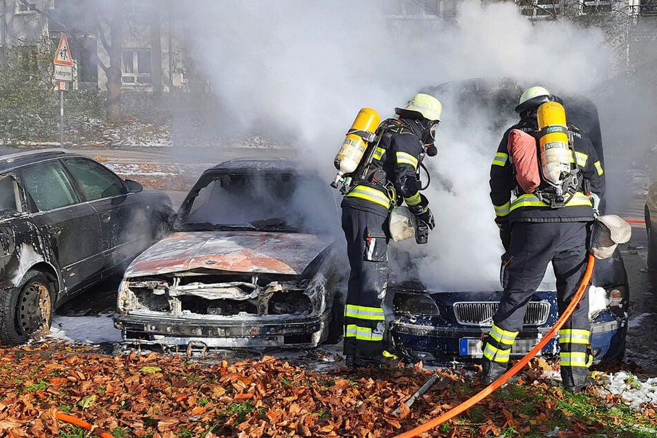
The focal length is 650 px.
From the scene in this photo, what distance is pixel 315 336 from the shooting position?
5227 millimetres

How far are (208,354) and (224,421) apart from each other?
1.42m

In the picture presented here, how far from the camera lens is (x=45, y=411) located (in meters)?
4.05

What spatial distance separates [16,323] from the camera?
19.0 feet

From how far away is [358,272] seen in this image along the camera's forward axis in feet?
16.6

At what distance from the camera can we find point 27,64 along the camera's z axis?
24281mm

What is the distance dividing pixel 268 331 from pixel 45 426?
5.89ft

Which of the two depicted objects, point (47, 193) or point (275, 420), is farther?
point (47, 193)

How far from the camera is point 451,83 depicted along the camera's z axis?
719cm

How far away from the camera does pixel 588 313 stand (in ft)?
14.8

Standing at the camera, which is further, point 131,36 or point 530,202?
point 131,36

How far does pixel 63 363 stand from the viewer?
5148 millimetres

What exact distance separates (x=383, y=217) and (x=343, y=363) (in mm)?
1241

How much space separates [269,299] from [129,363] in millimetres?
1221

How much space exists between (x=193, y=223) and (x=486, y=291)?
10.3 feet

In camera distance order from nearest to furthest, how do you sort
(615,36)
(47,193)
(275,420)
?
1. (275,420)
2. (47,193)
3. (615,36)

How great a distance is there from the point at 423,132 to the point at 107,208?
12.9 feet

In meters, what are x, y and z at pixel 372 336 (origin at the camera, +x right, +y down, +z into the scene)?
(0.33, 0.89, 4.90)

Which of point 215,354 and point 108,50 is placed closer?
point 215,354

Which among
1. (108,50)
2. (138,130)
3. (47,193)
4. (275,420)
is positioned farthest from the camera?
(138,130)

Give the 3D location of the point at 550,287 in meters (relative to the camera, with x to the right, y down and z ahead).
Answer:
(1.72, 0.53, 5.03)

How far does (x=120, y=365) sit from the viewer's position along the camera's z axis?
16.7 feet

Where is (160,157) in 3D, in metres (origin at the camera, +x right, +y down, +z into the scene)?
(-5.23, -1.93, 20.25)
